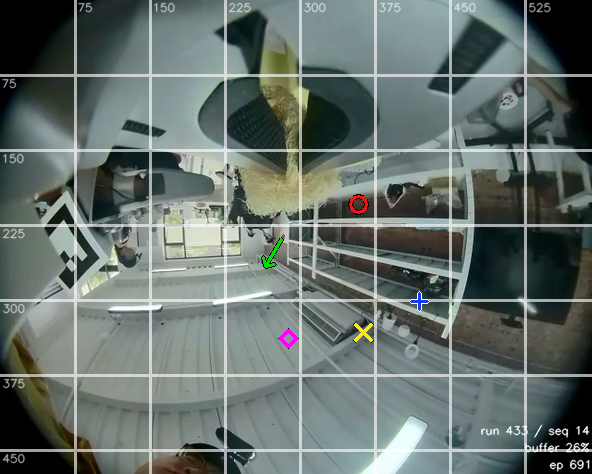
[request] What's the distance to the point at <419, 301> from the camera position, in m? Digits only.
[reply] 1.20
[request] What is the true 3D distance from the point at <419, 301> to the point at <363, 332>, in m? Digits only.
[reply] 1.09
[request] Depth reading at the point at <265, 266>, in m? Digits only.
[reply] 5.62
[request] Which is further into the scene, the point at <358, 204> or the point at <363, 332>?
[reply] point at <358, 204>
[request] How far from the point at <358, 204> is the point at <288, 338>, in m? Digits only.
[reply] 2.63
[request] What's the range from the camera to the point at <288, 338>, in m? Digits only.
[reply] 2.10
